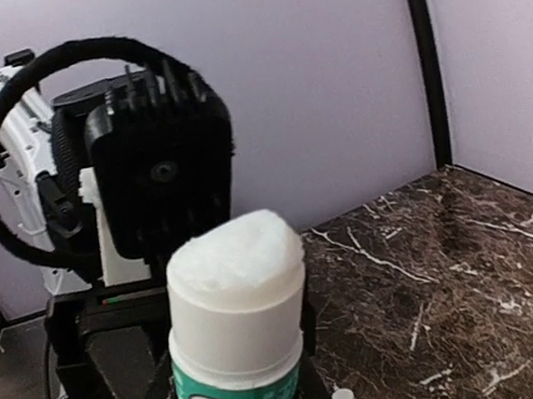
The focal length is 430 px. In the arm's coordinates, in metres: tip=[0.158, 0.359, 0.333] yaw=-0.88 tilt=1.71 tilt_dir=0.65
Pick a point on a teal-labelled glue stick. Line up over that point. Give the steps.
Teal-labelled glue stick: at (235, 278)
Going straight down, the gripper lands: below the picture
Gap right in the picture: about 0.011 m
Gap up in the picture: about -0.026 m, after correcting for the viewing angle (in raw pixels, the point is above the landing spot)
Picture right, in the arm's axes = (cos(yaw), sin(yaw)) = (cos(-0.88), sin(-0.88)) = (0.637, -0.771)
Picture up, in the arm's axes = (-sin(yaw), cos(yaw)) = (0.771, 0.637)
Move = gap right * picture right + gap up * picture up = 0.011 * (0.637, -0.771) + (-0.026) * (0.771, 0.637) = (-0.013, -0.025) m
Target = tip + move = (0.158, 0.359) + (-0.013, -0.025) = (0.145, 0.334) m
Length of the move = sqrt((-0.013)^2 + (-0.025)^2) = 0.028 m
Lined up to begin with (within 0.02 m)? 0.028 >= 0.02, so no
